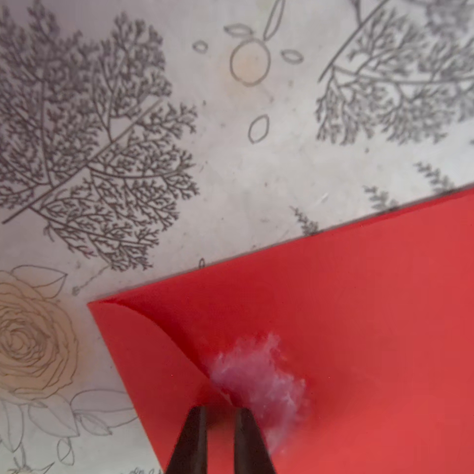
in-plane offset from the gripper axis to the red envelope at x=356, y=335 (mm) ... right 35, then up 23
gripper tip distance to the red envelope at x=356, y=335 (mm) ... 43
